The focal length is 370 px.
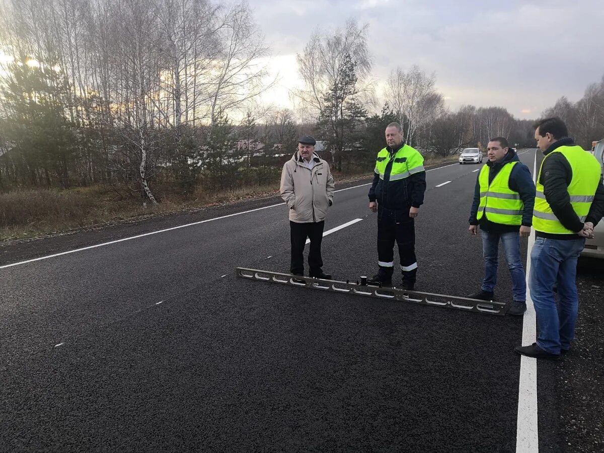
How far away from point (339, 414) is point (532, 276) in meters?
2.20

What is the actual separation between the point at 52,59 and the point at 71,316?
77.8ft

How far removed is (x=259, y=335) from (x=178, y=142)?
14698 millimetres

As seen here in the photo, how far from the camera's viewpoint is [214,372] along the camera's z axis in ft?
10.2

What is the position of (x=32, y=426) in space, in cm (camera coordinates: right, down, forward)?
(-185, 137, 251)

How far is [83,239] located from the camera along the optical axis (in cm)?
823

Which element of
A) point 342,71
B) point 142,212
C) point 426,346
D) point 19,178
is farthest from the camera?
point 342,71

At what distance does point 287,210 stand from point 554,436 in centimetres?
937

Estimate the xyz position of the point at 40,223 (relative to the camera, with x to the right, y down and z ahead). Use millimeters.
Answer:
(-7594, -80, 10602)

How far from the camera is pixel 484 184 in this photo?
14.3ft

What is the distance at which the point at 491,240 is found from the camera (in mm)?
4387

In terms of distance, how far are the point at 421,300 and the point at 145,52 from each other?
16.0m

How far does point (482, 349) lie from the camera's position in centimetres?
342

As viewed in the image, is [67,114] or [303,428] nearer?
[303,428]

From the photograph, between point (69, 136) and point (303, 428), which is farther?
point (69, 136)

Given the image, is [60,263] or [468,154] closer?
[60,263]

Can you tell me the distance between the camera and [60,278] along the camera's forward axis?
553 centimetres

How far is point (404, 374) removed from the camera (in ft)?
10.0

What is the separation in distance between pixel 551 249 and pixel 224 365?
306 centimetres

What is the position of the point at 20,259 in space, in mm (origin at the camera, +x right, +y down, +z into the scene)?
(-5147, 603, 6672)

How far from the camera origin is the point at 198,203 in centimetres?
1444

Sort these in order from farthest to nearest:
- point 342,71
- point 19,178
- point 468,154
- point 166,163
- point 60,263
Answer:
point 468,154 > point 342,71 > point 19,178 > point 166,163 > point 60,263

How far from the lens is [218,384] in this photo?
2.95 metres
